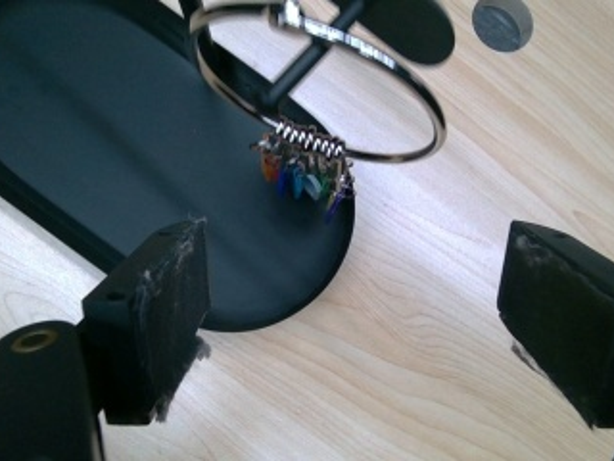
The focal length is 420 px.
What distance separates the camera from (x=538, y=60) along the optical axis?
0.316 meters

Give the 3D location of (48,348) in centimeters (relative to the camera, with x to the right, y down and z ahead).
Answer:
(-3.8, 1.7, 6.2)

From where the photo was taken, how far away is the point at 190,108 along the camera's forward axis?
0.948 ft

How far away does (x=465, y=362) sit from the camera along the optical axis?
0.289 meters

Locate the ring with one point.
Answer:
(440, 120)

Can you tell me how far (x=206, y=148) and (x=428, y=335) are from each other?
20.1cm

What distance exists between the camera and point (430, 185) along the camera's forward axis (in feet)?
0.983

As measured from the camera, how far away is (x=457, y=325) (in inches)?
11.46

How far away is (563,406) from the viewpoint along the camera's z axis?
29.1 cm

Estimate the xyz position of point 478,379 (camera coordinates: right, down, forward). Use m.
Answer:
(0.121, 0.105, 0.289)

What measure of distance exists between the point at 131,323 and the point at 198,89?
0.841ft

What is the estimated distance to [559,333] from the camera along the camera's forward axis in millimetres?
77

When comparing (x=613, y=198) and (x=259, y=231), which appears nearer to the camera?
(x=259, y=231)

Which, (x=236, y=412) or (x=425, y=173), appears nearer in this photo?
(x=236, y=412)

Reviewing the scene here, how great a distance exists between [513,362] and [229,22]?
31.7 cm

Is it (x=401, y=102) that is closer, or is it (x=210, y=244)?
(x=210, y=244)

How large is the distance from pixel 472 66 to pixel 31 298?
34.9 cm

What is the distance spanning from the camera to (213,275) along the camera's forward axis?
0.280 meters
